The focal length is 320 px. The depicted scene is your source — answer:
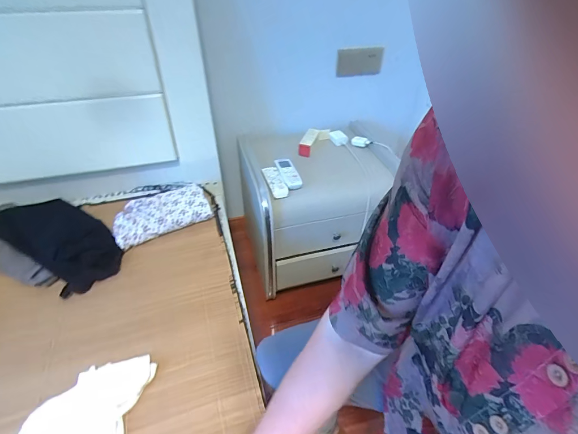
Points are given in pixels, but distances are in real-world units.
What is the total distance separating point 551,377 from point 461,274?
82 millimetres

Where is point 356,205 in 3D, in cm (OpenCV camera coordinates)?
(21.3, -3.5, 101.4)

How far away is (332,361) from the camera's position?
356 millimetres

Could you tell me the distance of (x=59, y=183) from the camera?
0.965 meters

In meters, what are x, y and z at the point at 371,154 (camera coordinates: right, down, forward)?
(0.287, -0.215, 1.114)

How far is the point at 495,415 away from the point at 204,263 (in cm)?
65.7

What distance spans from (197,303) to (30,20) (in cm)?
83.3

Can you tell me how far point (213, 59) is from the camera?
103.0cm

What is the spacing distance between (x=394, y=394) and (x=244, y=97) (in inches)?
47.37

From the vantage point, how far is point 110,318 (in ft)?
2.212

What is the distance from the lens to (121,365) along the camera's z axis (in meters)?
0.582

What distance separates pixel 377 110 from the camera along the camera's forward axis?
1554 millimetres

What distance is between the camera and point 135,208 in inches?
34.38

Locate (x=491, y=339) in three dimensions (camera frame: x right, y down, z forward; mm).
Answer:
(150, 91, 239)

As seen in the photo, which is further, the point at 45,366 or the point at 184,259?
the point at 184,259

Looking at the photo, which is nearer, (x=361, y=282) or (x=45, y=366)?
(x=361, y=282)

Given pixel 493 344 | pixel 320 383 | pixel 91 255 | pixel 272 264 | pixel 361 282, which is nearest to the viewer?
pixel 493 344

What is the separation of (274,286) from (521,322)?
942 mm

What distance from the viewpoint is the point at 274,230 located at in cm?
95.8

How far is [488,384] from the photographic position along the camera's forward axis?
24.0 cm

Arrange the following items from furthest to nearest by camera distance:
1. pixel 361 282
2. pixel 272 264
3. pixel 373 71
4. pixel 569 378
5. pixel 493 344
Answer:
pixel 373 71
pixel 272 264
pixel 361 282
pixel 493 344
pixel 569 378

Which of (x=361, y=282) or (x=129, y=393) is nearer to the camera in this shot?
(x=361, y=282)

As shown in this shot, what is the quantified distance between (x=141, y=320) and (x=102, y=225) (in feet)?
1.169
